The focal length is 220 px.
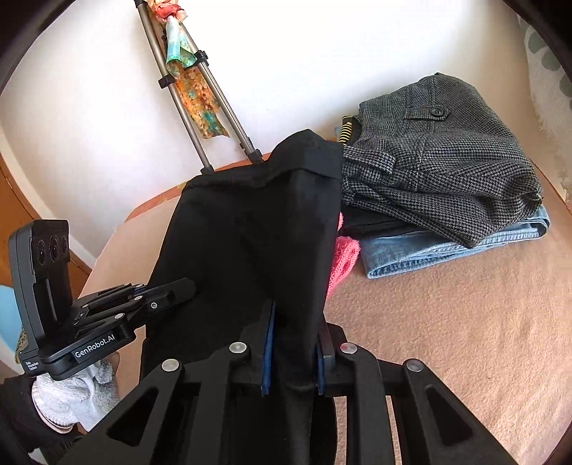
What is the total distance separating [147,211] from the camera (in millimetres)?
548

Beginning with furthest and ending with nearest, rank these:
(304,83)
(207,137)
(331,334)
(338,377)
1. (207,137)
2. (304,83)
3. (331,334)
4. (338,377)

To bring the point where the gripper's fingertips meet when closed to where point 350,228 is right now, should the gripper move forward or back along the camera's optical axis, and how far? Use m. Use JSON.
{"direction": "forward", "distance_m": 0.059}

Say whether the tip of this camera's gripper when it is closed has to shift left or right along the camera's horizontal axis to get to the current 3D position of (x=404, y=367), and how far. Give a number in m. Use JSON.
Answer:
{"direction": "right", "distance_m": 0.041}

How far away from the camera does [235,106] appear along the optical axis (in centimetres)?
37.0

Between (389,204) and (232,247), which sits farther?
(389,204)

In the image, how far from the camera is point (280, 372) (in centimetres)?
9.3

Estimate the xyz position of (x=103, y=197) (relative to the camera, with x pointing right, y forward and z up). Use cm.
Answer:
(-76.4, 65.4, 20.5)

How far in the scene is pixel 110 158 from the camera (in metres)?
0.490

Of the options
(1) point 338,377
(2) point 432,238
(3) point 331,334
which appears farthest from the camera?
(2) point 432,238

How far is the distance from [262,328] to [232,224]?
84 millimetres

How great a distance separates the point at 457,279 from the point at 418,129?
17.0 centimetres

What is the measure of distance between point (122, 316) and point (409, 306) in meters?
0.209

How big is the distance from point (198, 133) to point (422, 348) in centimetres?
51.4

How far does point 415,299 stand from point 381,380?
0.125 m

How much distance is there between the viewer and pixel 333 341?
83 mm

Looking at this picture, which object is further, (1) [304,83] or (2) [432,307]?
(1) [304,83]

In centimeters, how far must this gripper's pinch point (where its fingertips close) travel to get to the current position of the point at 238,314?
3.4

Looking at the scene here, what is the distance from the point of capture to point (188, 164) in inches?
19.83

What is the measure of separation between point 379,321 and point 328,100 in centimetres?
37.5

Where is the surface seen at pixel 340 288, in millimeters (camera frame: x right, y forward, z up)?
(46, 190, -37)

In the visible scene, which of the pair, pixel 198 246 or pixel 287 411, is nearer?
pixel 287 411

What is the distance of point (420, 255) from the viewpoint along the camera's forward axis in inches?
6.34

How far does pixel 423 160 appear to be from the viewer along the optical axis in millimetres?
141

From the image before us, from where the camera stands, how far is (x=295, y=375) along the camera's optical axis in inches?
3.50

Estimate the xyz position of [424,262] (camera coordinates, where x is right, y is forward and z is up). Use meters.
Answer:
(0.122, 0.170, -0.013)

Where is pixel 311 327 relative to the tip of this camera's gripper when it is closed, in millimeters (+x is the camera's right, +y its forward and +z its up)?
(9, -37, 1)
